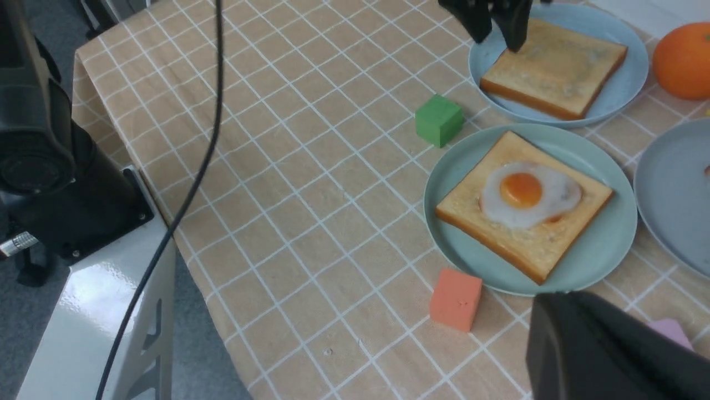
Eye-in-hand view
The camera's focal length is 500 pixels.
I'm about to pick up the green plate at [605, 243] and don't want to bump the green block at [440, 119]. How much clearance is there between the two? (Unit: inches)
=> 0.7
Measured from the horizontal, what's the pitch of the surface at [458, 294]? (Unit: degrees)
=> 3
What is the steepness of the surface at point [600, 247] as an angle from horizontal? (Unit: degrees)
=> 19
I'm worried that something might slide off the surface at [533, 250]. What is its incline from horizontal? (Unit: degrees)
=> 4
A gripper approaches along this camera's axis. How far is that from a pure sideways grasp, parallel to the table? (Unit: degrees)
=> 54
